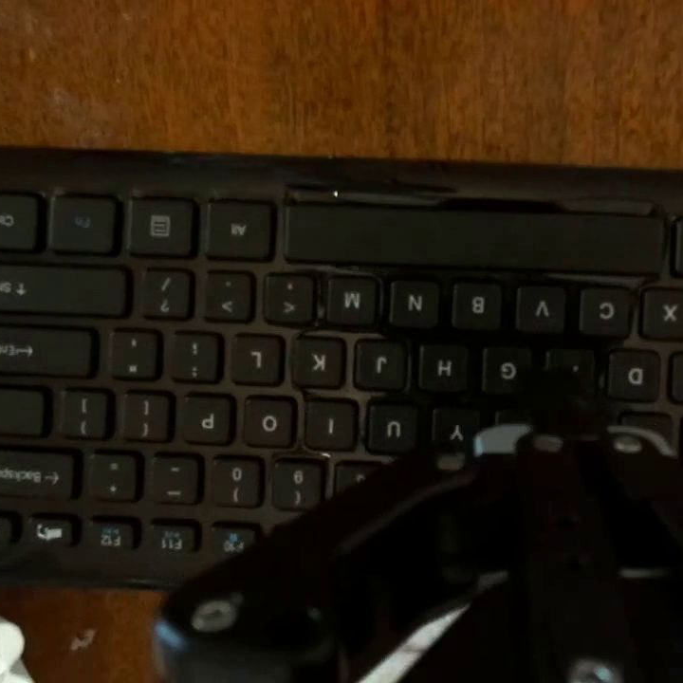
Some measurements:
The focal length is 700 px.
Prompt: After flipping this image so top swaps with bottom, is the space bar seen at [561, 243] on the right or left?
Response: right

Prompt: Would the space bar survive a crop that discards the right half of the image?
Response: no

